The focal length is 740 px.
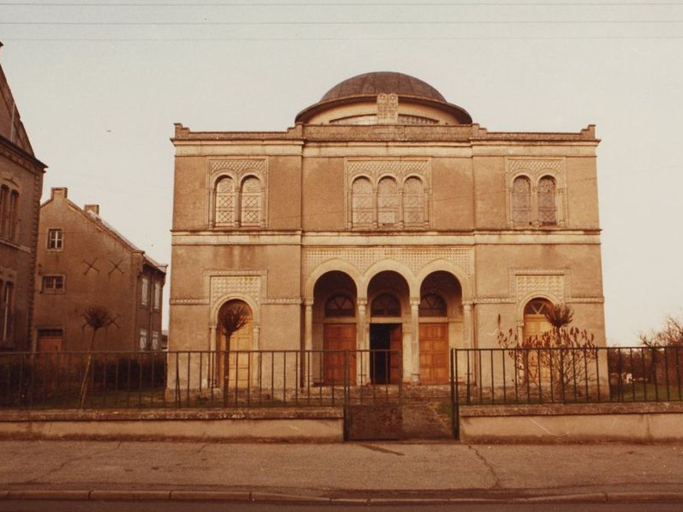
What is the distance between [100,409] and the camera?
13.8 m

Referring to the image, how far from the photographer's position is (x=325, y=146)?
26697mm

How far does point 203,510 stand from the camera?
905cm

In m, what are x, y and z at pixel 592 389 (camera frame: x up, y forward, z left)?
(-4.10, 22.62, -7.70)

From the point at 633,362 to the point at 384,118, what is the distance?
1705 centimetres

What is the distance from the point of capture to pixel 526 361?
13765mm

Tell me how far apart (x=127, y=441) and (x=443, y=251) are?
15089 mm

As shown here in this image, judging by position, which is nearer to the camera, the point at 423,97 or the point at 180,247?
the point at 180,247

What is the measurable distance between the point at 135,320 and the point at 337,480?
3119 cm

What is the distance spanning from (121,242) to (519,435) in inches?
1207

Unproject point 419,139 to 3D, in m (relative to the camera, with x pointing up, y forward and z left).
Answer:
(4.22, 26.73, -2.81)

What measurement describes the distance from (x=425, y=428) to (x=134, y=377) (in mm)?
6929

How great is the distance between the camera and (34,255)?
94.0 ft

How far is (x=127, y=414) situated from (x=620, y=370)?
915cm

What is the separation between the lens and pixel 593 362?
79.0 feet

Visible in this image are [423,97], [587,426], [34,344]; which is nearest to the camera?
[587,426]

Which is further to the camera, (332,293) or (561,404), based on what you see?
(332,293)

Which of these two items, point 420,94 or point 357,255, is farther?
point 420,94

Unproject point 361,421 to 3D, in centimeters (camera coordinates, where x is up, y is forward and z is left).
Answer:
(-314, 1412, -38)

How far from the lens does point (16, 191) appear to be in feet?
90.2

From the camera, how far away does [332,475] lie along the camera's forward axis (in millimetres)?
10968

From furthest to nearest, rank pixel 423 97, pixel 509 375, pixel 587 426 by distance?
pixel 423 97 > pixel 509 375 > pixel 587 426

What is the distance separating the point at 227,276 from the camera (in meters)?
25.8
